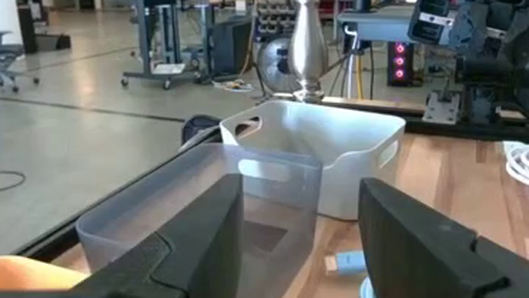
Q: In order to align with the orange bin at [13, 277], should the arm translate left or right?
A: Left.
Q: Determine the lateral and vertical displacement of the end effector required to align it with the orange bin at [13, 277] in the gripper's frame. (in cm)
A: Left: 16.5cm / down: 13.8cm.
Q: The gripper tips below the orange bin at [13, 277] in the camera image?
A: No.
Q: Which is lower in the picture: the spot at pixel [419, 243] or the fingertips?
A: The spot at pixel [419, 243].
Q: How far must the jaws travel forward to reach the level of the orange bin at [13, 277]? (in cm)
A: 13.9cm.
